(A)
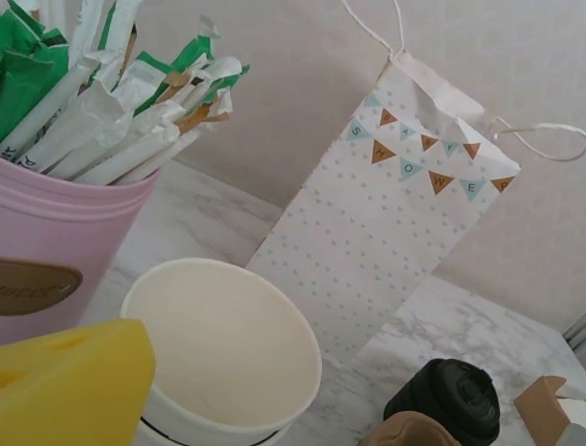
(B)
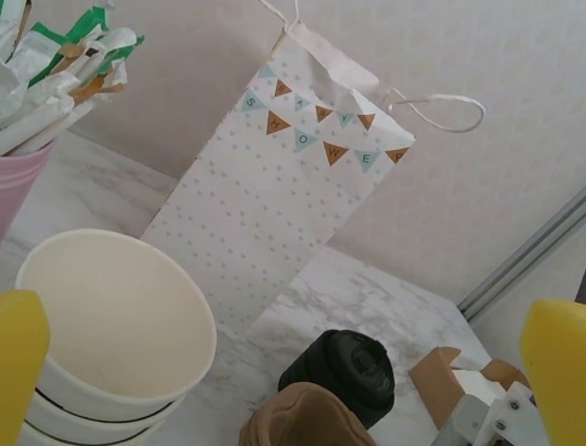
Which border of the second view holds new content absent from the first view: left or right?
Right.
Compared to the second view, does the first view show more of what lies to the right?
No.
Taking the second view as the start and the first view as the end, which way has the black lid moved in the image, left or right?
Right.
